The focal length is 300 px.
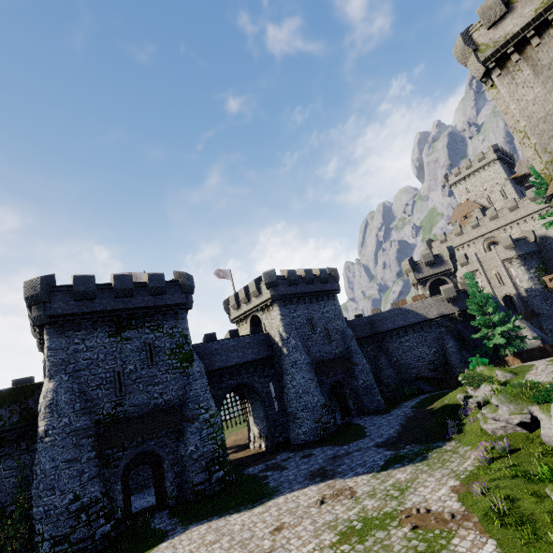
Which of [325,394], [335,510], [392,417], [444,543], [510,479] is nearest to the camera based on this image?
[444,543]

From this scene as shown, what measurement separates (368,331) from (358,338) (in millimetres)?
1900

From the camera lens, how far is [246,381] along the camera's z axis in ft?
100

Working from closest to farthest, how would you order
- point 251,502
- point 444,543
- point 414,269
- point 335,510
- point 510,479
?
point 444,543 → point 510,479 → point 335,510 → point 251,502 → point 414,269

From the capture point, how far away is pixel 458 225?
5668cm

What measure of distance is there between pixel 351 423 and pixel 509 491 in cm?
2014

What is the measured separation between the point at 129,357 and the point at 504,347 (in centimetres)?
3481

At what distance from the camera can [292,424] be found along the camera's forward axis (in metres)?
29.7

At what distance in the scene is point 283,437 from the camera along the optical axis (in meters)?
30.5

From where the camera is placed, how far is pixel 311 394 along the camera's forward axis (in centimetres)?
2918

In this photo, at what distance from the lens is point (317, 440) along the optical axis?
2759cm

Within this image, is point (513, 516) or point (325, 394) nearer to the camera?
point (513, 516)

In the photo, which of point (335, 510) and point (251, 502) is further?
point (251, 502)

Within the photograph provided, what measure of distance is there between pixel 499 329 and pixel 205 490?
101ft

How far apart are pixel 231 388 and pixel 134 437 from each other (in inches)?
415

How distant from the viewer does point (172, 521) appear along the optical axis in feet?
60.1

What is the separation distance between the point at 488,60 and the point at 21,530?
44697 millimetres

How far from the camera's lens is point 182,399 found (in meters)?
23.5

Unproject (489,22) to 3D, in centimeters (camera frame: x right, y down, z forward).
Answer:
(1547, -1839, 2178)

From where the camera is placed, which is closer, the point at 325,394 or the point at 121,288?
the point at 121,288

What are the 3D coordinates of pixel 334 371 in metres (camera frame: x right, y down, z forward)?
(6.19, 10.10, 32.00)

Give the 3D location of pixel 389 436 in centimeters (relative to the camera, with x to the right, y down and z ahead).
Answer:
(873, 1235, 2311)

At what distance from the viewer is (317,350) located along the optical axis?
109 ft
